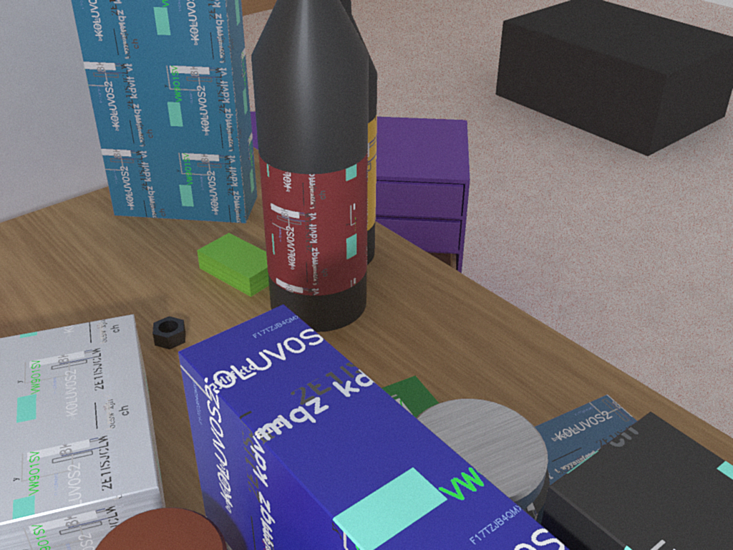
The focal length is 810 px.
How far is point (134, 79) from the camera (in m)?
0.771
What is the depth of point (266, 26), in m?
0.588
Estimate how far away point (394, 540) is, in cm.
30.2
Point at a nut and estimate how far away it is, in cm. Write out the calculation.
Location: (169, 332)
Endpoints: (152, 332), (185, 332)
Span in pixels = 185 - 152 = 33 px
Physical span ≈ 2.7 cm
Depth = focal length * physical span / span in pixels = 810 * 2.7 / 33 = 66.3 cm
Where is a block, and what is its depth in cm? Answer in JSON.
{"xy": [235, 263], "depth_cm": 75.4}
